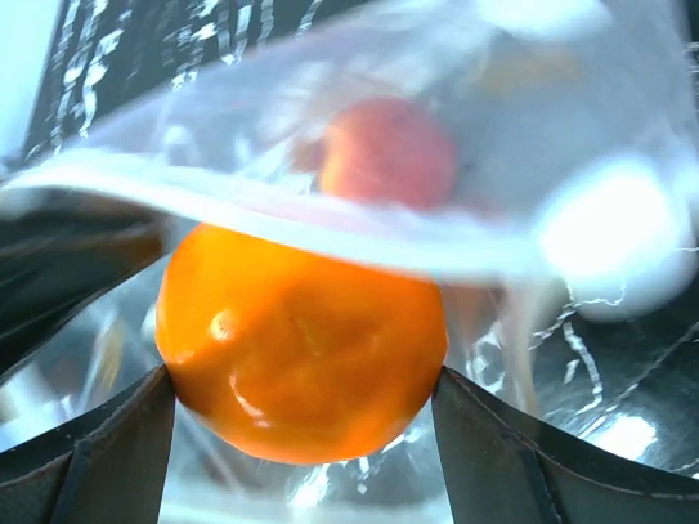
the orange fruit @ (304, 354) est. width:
5 centimetres.
